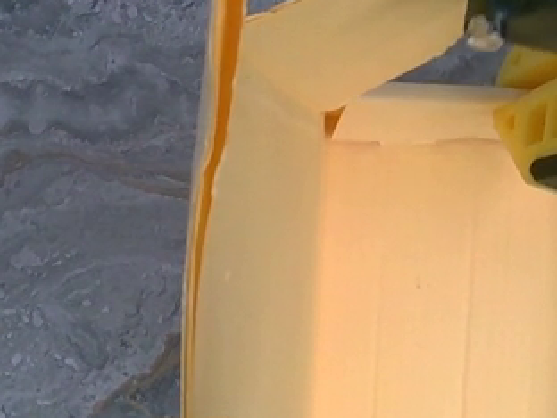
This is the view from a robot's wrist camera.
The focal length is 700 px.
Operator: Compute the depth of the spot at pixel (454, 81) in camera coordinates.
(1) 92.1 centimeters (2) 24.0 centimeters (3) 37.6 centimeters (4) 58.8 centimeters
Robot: 2
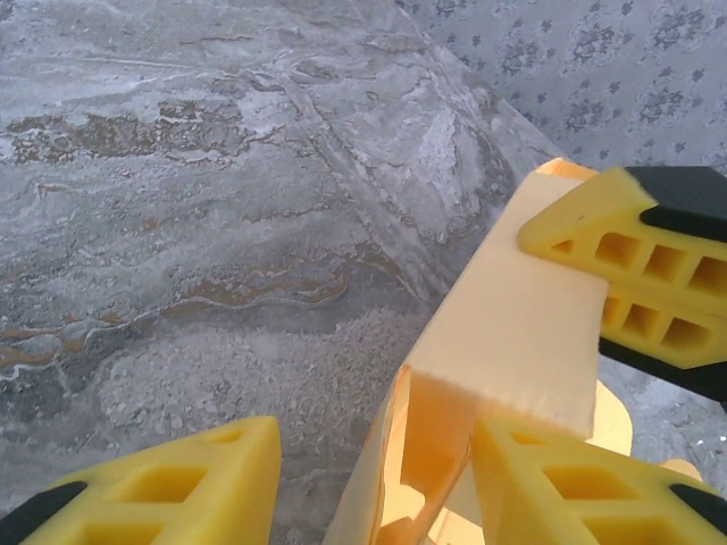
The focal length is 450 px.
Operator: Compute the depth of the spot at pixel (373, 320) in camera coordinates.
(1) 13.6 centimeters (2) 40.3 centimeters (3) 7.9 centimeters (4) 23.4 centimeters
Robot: 4
